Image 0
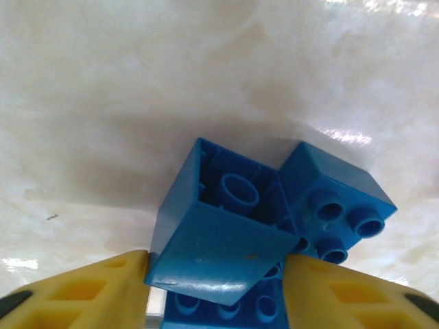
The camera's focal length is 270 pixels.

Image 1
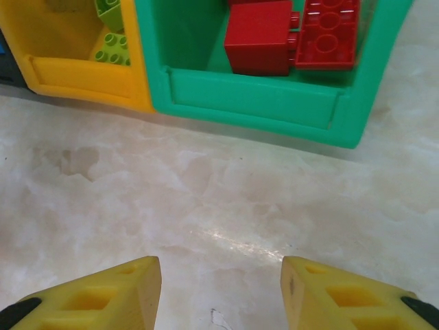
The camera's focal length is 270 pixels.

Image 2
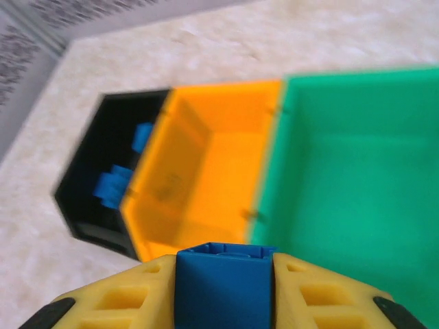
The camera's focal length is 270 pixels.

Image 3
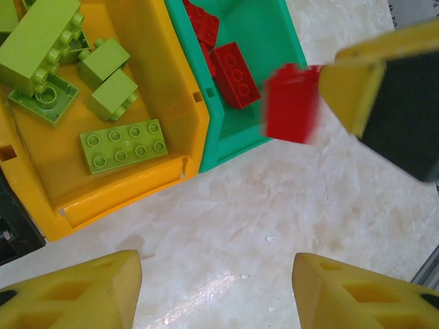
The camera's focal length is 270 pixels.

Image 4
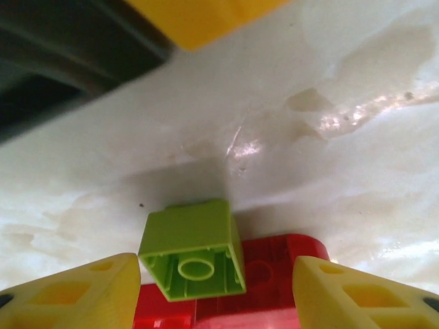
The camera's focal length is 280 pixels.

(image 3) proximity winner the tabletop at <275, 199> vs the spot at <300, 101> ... the spot at <300, 101>
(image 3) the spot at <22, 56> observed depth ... 151 mm
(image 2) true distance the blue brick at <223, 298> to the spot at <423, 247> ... 197 mm
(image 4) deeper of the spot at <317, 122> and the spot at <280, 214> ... the spot at <280, 214>
